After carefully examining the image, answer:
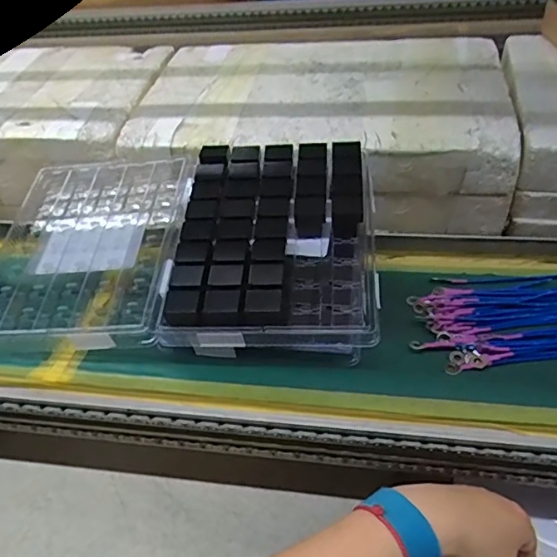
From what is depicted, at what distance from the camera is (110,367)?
44.0cm

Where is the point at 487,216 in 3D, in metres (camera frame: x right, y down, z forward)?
(0.238, -0.070, 0.594)

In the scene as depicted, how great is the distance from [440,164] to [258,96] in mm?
251

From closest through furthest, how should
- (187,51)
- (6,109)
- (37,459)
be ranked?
(37,459) → (6,109) → (187,51)

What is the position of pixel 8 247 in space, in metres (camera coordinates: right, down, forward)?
(-0.275, -0.032, 0.533)

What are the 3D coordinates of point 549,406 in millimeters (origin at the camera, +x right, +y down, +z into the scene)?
(196, 92, 377)

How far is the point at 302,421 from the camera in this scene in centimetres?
39.1

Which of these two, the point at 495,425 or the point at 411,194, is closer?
the point at 495,425

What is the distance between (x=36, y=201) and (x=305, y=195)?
297 millimetres

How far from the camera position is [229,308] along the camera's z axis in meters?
0.392

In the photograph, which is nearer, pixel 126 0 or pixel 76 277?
pixel 76 277

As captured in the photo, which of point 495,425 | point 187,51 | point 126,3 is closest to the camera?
point 495,425

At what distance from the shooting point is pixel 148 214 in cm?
51.5

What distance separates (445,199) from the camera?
58.5cm

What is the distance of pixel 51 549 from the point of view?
1.456 ft

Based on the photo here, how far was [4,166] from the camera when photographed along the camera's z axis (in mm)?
684

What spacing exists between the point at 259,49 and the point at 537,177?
1.411 ft

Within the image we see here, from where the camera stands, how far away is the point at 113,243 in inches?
19.48

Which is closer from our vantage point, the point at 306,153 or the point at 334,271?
the point at 334,271

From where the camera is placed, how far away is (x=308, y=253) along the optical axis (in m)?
0.455

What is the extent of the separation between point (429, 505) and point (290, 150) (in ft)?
1.097

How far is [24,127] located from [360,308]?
1.657ft

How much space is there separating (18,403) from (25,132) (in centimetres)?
37.3
